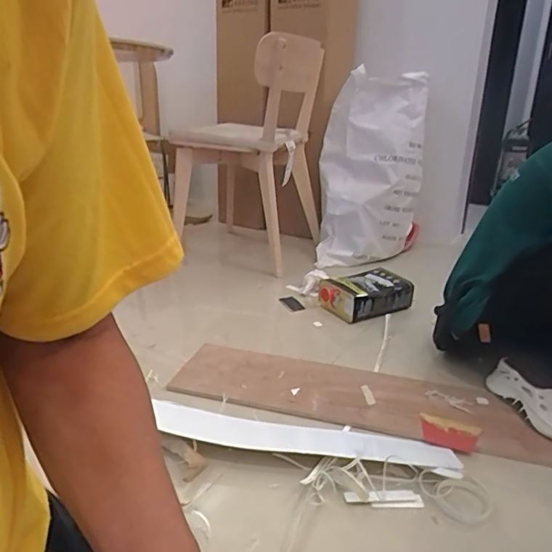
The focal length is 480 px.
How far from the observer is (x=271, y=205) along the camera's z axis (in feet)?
5.509

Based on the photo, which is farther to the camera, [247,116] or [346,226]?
[247,116]

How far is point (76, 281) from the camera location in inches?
11.66

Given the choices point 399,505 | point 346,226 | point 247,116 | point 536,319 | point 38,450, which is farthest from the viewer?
point 247,116

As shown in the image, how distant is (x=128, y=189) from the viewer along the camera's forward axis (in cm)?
32.1

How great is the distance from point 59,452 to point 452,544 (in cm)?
66.2

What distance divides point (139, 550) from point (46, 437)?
9.4 centimetres

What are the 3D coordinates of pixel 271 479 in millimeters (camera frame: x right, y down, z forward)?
(-8, 354, 832)

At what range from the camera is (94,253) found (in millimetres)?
302

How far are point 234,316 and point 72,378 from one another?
1.629 metres

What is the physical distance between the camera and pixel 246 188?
201.9 cm

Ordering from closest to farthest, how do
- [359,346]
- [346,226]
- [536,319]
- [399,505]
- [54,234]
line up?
1. [54,234]
2. [399,505]
3. [536,319]
4. [359,346]
5. [346,226]

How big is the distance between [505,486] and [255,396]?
0.505 meters

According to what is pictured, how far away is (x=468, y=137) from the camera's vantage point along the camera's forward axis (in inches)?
78.49

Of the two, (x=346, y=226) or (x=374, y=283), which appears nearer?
(x=374, y=283)

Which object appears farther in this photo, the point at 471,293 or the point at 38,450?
the point at 471,293

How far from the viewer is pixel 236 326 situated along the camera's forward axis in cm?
190.2

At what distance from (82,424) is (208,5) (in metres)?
2.525

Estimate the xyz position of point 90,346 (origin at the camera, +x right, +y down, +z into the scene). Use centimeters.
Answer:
(-12.7, 4.9, 32.7)

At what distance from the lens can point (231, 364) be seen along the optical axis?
3.753 feet

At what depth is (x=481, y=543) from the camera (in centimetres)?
72.9

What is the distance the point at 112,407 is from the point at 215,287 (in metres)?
1.700

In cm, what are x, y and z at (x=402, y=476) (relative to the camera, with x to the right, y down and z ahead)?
(21.6, 34.5, 82.0)
